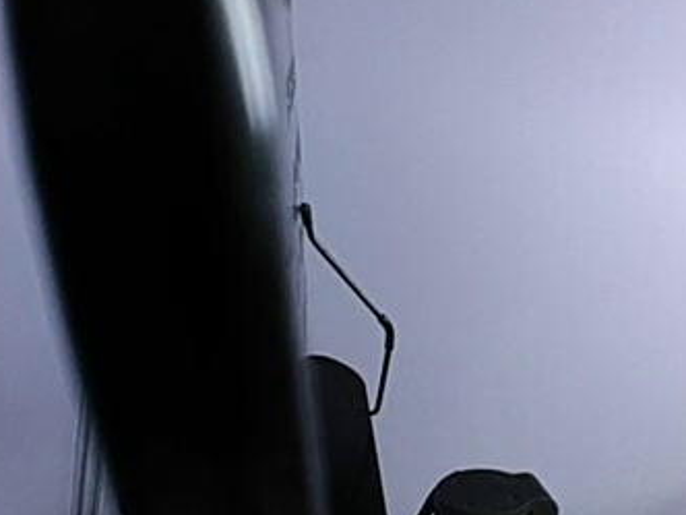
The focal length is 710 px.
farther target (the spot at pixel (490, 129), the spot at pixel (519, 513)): The spot at pixel (490, 129)
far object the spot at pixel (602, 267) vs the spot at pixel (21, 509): The spot at pixel (21, 509)
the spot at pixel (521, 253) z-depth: 72.0 centimetres
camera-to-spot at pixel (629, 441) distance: 68.5 centimetres
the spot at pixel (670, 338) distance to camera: 66.8 centimetres
